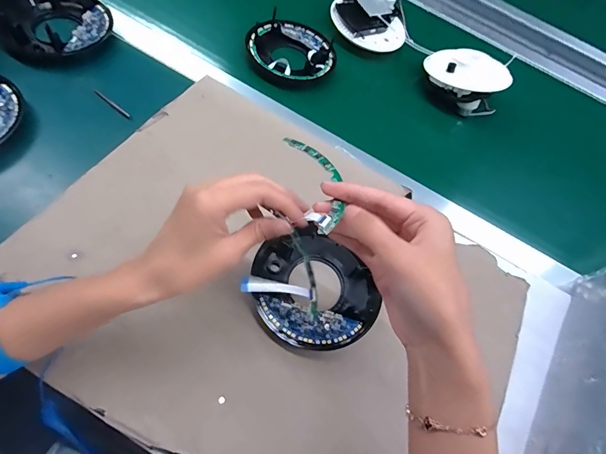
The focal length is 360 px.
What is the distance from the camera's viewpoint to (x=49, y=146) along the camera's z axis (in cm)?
39.4

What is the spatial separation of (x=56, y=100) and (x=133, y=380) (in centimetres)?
32.6

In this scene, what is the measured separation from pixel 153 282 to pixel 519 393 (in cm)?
36.5

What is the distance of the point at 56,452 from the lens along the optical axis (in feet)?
1.399

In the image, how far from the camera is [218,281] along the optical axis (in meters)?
0.355

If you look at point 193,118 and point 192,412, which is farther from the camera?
point 193,118

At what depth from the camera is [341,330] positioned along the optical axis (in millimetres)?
343

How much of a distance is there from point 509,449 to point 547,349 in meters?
0.115

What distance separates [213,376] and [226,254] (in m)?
0.133

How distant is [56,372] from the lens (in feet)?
0.957

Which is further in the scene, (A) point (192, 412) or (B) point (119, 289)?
(A) point (192, 412)

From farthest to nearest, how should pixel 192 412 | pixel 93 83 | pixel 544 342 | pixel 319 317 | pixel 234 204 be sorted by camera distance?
pixel 93 83 > pixel 544 342 > pixel 319 317 > pixel 192 412 > pixel 234 204

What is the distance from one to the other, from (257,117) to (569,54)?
0.711 m

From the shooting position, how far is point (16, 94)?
1.271 feet

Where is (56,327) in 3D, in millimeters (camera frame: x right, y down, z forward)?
(-165, 67, 244)

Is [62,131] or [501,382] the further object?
[62,131]

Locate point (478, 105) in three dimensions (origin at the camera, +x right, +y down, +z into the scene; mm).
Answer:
(256, -178, 534)

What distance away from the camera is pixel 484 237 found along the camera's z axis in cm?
44.2

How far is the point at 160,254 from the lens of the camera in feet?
0.794

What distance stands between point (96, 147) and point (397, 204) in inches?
13.29

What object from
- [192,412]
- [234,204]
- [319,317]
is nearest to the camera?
[234,204]

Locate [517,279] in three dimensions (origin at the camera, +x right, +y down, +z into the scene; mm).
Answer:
(247, 60, 421)

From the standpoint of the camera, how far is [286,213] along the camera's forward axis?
25.6 centimetres
